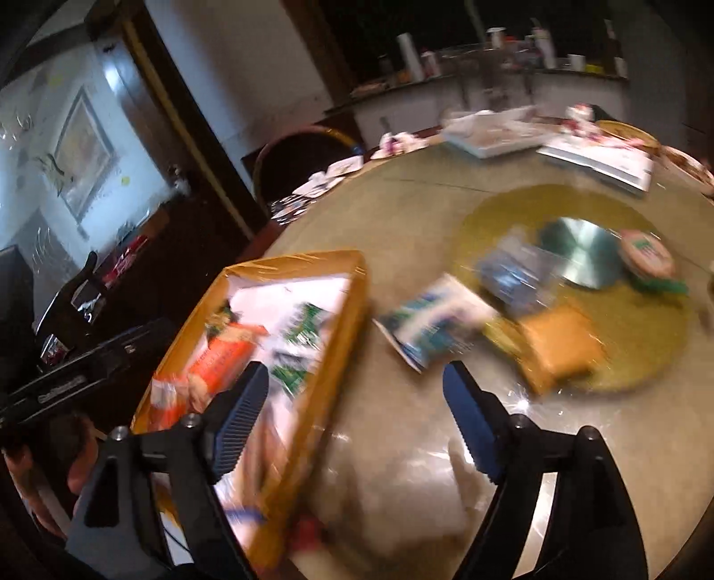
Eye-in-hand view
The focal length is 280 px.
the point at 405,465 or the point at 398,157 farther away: the point at 398,157
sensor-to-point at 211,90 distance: 46 inches
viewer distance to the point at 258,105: 50 inches
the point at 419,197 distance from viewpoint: 18 inches
